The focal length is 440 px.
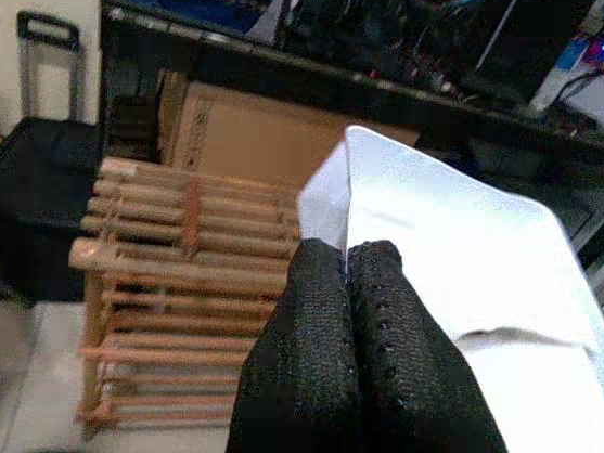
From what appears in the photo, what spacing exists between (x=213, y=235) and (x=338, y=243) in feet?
1.778

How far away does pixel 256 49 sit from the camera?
27.38 inches

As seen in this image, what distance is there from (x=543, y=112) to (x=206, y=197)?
2.590 ft

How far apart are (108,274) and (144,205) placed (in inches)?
4.71

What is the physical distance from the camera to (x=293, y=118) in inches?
31.13

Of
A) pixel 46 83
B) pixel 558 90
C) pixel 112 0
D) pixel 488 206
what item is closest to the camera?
pixel 488 206

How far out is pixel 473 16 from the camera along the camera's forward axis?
78.2 centimetres

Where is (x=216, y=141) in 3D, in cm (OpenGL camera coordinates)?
(-15.4, 15.3, -78.0)

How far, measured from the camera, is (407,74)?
0.828m

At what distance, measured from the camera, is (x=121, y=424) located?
828 millimetres

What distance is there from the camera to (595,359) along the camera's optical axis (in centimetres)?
16.4

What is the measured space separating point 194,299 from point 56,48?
888mm

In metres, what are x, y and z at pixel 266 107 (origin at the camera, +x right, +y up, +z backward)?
(-0.064, 0.209, -0.766)

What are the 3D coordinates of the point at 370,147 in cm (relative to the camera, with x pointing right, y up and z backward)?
(2.1, 2.5, -13.7)

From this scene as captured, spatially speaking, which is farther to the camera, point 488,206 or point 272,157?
point 272,157

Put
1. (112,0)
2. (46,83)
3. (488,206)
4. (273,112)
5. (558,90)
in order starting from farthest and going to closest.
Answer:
(46,83) → (558,90) → (273,112) → (112,0) → (488,206)

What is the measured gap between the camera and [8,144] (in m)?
1.022

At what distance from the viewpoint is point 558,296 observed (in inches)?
6.89

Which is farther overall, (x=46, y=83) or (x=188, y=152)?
(x=46, y=83)

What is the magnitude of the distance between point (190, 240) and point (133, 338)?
0.212 m

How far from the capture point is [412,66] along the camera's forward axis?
2.833 feet

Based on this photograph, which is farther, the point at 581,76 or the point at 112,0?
the point at 581,76

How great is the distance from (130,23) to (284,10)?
298 mm
